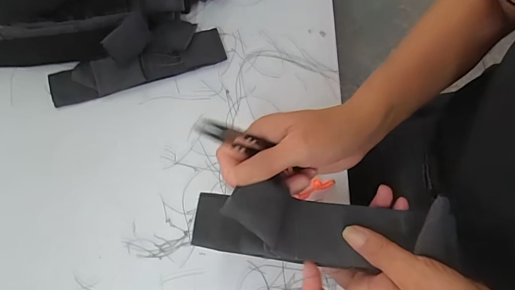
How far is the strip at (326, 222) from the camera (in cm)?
24.9
